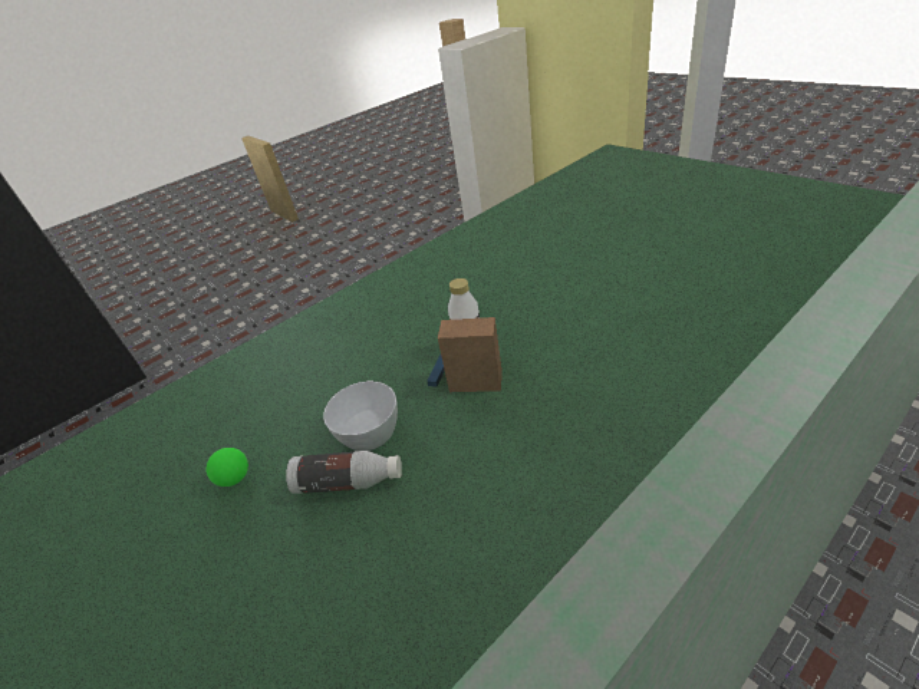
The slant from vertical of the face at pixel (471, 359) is 0°.
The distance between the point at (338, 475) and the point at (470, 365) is 10.2 inches.
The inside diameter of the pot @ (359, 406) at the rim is 4.3 inches.
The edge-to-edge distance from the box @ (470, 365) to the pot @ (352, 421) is 3.5 inches.
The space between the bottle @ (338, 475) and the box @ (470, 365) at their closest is 6.4 inches.
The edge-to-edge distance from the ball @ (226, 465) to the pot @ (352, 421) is 5.0 inches.
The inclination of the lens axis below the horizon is 39°.
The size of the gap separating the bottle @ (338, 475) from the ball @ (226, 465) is 3.2 inches.
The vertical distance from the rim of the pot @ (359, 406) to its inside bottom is 2.0 inches.
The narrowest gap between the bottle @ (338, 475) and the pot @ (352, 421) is 0.7 inches.
